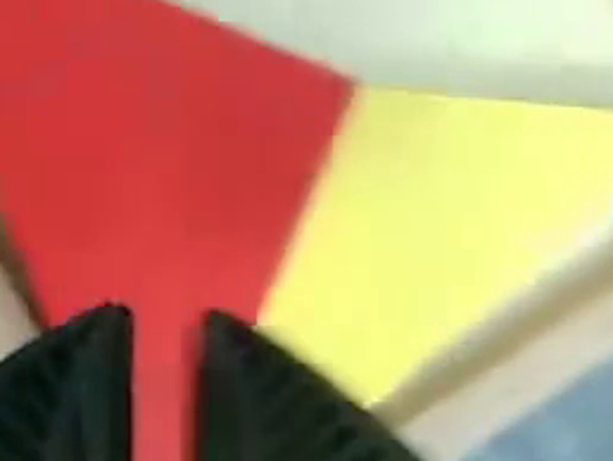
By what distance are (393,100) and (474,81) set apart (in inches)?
0.59

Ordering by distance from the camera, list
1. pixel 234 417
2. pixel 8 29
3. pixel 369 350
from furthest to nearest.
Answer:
pixel 369 350 > pixel 8 29 > pixel 234 417

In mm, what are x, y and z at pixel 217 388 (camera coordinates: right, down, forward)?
(-10, 17, 115)

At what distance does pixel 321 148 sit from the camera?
5.79 inches

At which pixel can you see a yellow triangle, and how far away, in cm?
(466, 210), 15.6 cm

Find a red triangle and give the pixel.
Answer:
[122,124]

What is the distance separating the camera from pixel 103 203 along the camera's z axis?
0.141 meters

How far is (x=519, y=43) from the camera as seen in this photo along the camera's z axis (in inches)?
6.25

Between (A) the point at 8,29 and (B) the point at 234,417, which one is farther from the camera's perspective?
(A) the point at 8,29

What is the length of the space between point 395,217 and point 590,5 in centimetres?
4.3

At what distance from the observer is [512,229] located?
0.158 m

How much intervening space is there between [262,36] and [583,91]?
0.049 metres

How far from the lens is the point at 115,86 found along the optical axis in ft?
0.455

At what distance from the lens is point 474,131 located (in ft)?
0.506

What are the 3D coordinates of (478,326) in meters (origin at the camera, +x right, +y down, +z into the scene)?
(0.025, 0.014, 0.163)

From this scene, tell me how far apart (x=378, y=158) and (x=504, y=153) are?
19 millimetres

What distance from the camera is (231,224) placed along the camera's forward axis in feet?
0.478

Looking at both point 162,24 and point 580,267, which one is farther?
point 580,267

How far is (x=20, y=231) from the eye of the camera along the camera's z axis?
140mm
